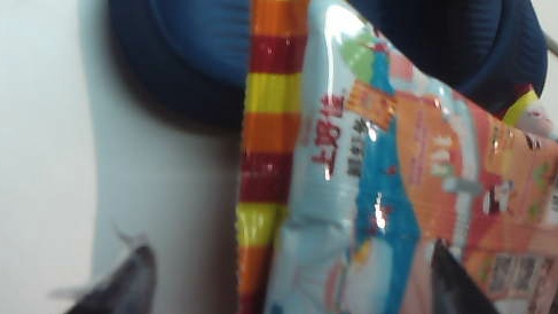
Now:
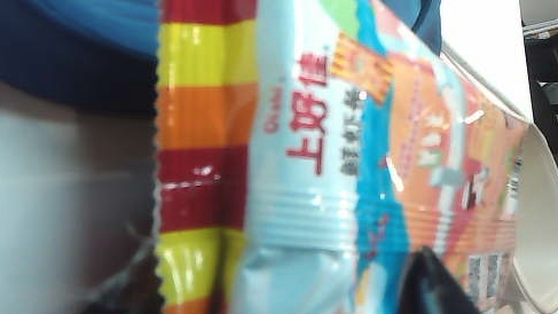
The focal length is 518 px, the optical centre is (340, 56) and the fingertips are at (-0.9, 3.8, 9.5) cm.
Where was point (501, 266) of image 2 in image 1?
[540, 269]
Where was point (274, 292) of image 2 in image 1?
[300, 245]
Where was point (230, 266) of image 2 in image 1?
[279, 227]
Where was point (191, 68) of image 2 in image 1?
[264, 101]
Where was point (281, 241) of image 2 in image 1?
[305, 213]
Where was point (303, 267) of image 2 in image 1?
[318, 231]
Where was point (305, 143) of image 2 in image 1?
[323, 153]
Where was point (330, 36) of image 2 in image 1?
[348, 82]
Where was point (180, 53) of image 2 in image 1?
[258, 92]
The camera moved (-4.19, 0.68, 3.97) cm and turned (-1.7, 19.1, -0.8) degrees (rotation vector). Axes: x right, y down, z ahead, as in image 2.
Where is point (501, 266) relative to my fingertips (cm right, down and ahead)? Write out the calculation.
Same point in image 1: (540, 269)
Lens distortion: small
Without the rotation = (540, 269) rotated by (1.7, -19.1, 0.8) degrees = (354, 239)
Shift in x = 354 − 501 = -147 px
Pixels from centre = 354 − 340 = 14 px
Depth = (focal length × move right − pixels from centre × move ahead) / shift = (518 × (-4.19) − 14 × 3.97) / (-147) = (-2170.42 − 55.58) / (-147) = -2226 / (-147) = 15.1 cm
Right of the camera = (x − centre x) × depth / focal length = (501 − 340) × 15.1 / 518 = 4.7 cm
Down from the camera = (y − centre y) × depth / focal length = (266 − 56) × 15.1 / 518 = 6.1 cm
From the fingertips = (right, down, depth) − fingertips = (4.7, 6.1, 15.1) − (-0.9, 3.8, 9.5) = (5.6, 2.3, 5.6) cm
Would closing now pinch that exact spot? no
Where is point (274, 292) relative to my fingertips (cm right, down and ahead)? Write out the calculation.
Same point in image 1: (300, 245)
Lens distortion: small
Without the rotation = (300, 245) rotated by (1.7, -19.1, 0.8) degrees = (113, 241)
Shift in x = 113 − 274 = -161 px
Pixels from centre = 113 − 340 = -227 px
Depth = (focal length × move right − pixels from centre × move ahead) / shift = (518 × (-4.19) − (-227) × 3.97) / (-161) = (-2170.42 − (-901.19)) / (-161) = -1269.23 / (-161) = 7.9 cm
Right of the camera = (x − centre x) × depth / focal length = (274 − 340) × 7.9 / 518 = -1.0 cm
Down from the camera = (y − centre y) × depth / focal length = (292 − 56) × 7.9 / 518 = 3.6 cm
From the fingertips = (right, down, depth) − fingertips = (-1.0, 3.6, 7.9) − (-0.9, 3.8, 9.5) = (-0.1, -0.2, -1.6) cm
Would closing now pinch that exact spot? yes
